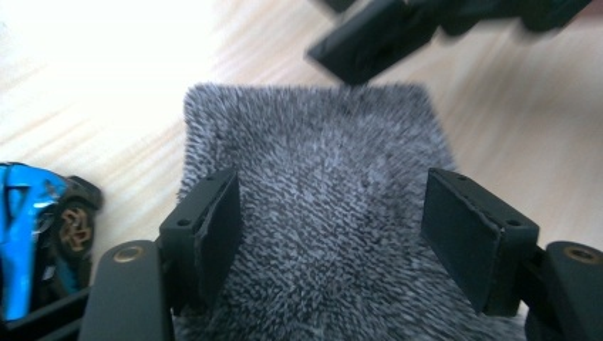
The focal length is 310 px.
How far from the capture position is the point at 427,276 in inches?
3.63

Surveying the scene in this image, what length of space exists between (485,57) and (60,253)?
0.756 ft

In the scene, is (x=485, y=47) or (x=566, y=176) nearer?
(x=566, y=176)

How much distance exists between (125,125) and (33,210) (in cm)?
5.9

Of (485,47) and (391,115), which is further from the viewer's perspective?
(485,47)

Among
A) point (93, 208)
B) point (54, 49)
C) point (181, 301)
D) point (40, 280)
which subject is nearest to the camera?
point (181, 301)

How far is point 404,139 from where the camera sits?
0.406ft

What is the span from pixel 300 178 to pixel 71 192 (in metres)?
0.09

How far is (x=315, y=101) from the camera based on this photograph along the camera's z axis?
125mm

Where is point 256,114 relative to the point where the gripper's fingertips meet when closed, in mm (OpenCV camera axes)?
(-27, -29, 3)

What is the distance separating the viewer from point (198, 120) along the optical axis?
4.14 inches

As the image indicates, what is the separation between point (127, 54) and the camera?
17.6cm

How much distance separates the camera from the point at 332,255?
0.10 meters

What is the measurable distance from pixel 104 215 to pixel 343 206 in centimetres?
10.3

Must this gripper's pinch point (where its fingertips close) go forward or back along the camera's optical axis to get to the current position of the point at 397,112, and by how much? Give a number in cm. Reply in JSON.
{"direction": "forward", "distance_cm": 1.9}

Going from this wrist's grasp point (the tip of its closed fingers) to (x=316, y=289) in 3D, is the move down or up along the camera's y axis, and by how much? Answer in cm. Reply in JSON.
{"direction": "down", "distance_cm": 2.7}

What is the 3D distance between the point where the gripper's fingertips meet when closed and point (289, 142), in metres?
0.02

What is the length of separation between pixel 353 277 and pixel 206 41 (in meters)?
0.16

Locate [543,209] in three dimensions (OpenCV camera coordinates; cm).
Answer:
(11.0, 1.8, 13.9)

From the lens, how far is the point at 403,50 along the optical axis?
0.344ft

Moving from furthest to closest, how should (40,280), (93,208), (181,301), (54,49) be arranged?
(54,49) > (93,208) > (40,280) > (181,301)

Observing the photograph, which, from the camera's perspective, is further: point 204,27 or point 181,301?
point 204,27

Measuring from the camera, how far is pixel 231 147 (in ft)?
0.35

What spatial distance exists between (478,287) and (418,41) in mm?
77

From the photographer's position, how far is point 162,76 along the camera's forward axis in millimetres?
169

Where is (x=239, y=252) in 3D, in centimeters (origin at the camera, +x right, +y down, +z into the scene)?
(-1.9, 2.4, 9.2)

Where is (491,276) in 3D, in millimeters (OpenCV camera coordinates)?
(38, 21, 62)
